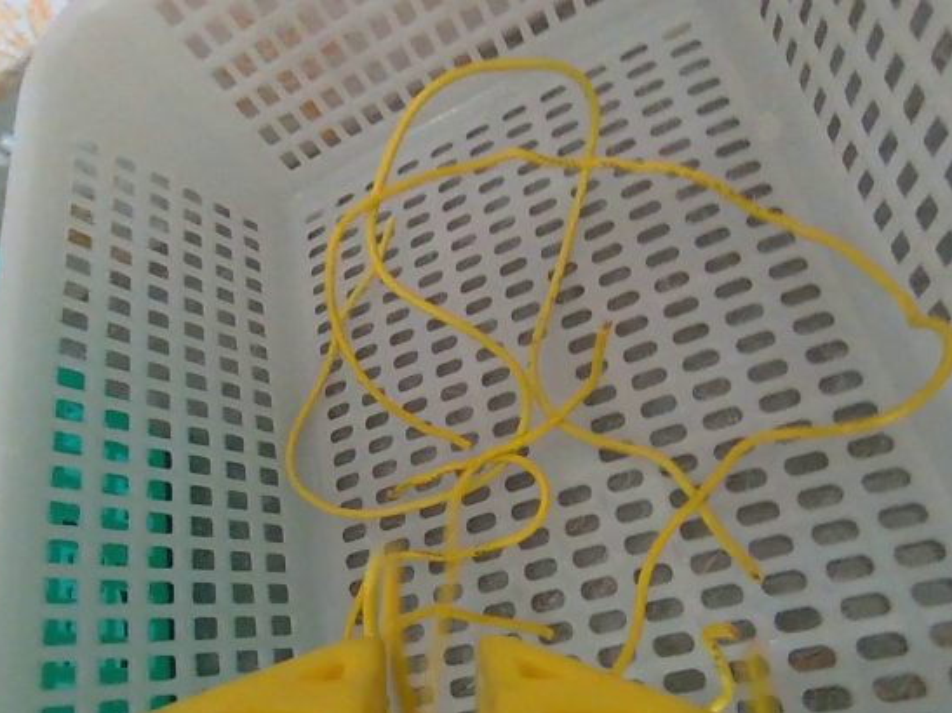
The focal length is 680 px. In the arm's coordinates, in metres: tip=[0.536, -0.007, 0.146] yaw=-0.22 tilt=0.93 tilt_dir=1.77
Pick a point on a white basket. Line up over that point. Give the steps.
White basket: at (202, 138)
Going straight down, the gripper lands at: (628, 671)
Error right in the image ≈ -0.131 m
Error up in the image ≈ 0.194 m
Image right, in the arm's axes = (cos(yaw), sin(yaw)) = (cos(-0.22), sin(-0.22)) = (0.976, -0.218)
Image up, in the arm's axes = (-sin(yaw), cos(yaw)) = (0.218, 0.976)
Move = error right × image right + error up × image up = -0.131 × (0.976, -0.218) + 0.194 × (0.218, 0.976) = (-0.086, 0.218) m
Goal = tip + move = (0.536, -0.007) + (-0.086, 0.218) = (0.450, 0.211) m
Length of the move = √((-0.086)² + 0.218²) = 0.234 m
Lined up before moving (within 0.02 m)? 0.234 ≥ 0.02, so no
